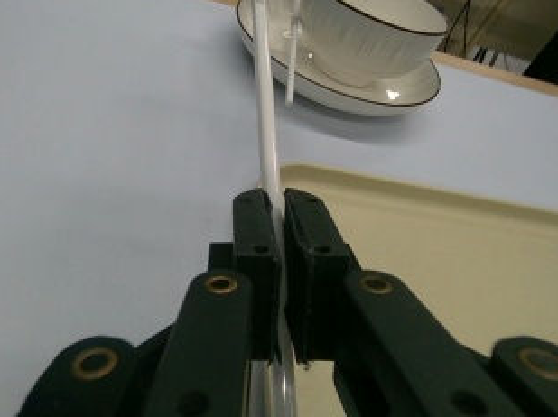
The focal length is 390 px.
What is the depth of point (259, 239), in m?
0.085
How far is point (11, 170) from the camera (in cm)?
19.3
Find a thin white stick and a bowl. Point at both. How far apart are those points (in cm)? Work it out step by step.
Thin white stick: at (291, 82), depth ~ 26.0 cm
Bowl: at (374, 29), depth ~ 26.3 cm
Offset across the image ~ 6.7 cm
Depth offset = 26.3 - 26.0 = 0.3 cm
Straight-line distance = sqrt(offset across the image**2 + depth offset**2) = sqrt(6.7**2 + 0.3**2) = 6.7 cm
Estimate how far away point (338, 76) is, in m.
0.313
